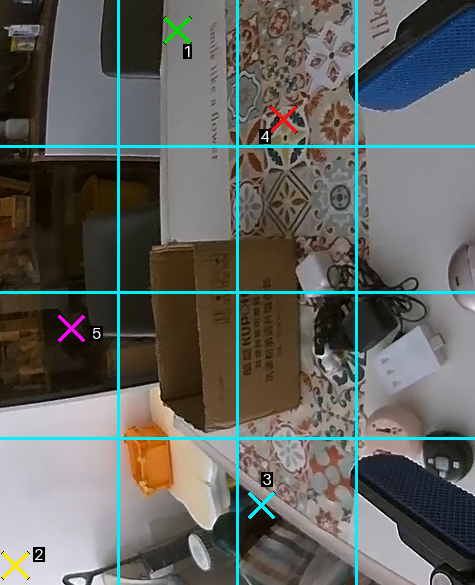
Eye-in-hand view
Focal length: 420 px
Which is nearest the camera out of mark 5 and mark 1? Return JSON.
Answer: {"value": "mark 1"}
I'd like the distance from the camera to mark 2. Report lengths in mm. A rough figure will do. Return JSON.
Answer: {"value_mm": 1578}
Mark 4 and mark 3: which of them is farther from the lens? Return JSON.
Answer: {"value": "mark 3"}
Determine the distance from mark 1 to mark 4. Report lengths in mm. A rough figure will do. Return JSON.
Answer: {"value_mm": 467}
